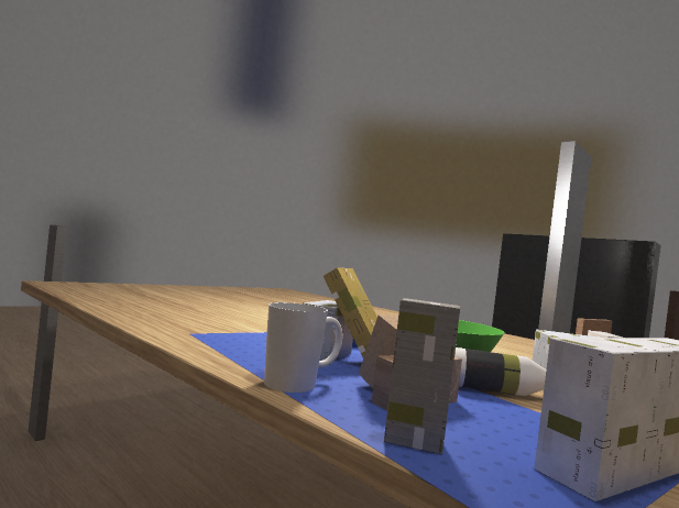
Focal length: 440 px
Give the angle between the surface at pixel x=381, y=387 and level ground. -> Roughly 90 deg.
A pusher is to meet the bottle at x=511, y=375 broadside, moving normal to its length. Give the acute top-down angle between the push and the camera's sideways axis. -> Roughly 82 deg.
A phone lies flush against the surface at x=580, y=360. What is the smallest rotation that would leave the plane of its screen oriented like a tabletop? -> Roughly 90 deg.
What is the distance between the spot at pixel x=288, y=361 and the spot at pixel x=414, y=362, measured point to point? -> Roughly 0.179 m.
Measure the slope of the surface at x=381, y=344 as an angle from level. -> Roughly 90 deg.
